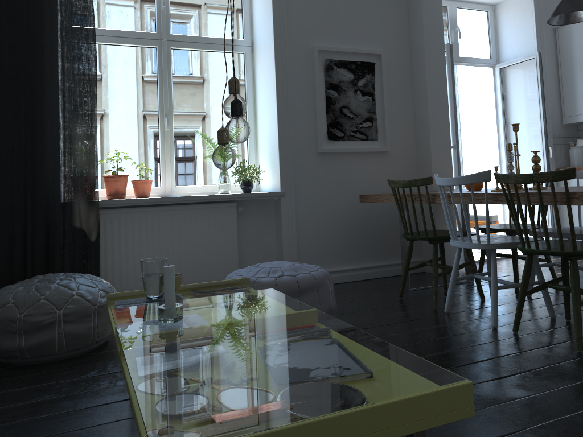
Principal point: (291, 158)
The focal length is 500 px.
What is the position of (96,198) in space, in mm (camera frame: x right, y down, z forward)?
(-1283, 264, 3298)

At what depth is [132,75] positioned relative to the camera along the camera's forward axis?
13.3ft

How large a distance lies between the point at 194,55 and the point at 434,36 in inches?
82.6

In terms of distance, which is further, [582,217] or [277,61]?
[582,217]

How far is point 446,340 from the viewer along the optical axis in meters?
2.49

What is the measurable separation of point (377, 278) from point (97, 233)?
227 cm

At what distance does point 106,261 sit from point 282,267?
1479 mm

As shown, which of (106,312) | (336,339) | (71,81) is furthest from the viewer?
(336,339)

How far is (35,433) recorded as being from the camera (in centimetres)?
170

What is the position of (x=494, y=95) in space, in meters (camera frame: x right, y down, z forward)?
(2.27, -0.70, 5.61)

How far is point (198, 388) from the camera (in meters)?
8.83

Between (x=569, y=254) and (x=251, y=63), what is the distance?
3.00 m

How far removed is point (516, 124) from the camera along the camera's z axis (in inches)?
119

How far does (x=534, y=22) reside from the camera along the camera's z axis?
519cm

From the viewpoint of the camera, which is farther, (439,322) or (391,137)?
(391,137)

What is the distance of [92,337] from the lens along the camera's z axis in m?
2.52

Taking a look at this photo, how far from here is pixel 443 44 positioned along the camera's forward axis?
4.47 m

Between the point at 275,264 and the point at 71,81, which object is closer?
the point at 275,264

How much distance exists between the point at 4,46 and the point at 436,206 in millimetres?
3455

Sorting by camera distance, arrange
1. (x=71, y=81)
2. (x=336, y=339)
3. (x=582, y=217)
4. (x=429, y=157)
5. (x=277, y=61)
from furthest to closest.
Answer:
1. (x=336, y=339)
2. (x=582, y=217)
3. (x=429, y=157)
4. (x=277, y=61)
5. (x=71, y=81)

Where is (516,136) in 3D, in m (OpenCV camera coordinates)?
(1.36, -0.13, 3.04)

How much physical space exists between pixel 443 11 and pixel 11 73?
25.7 meters

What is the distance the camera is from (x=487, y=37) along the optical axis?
1832 cm
